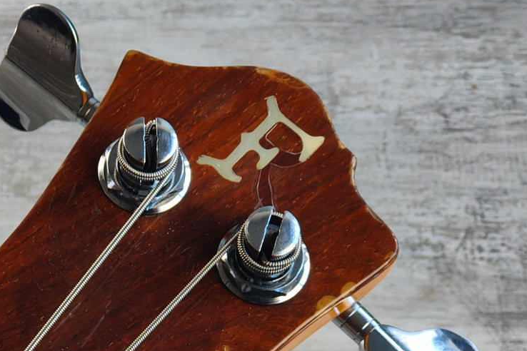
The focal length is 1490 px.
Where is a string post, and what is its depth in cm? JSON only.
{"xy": [145, 166], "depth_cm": 41.7}
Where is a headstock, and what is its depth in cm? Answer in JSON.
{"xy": [133, 284], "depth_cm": 42.1}
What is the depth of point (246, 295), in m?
0.418
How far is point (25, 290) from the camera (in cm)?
41.8
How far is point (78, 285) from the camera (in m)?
0.415
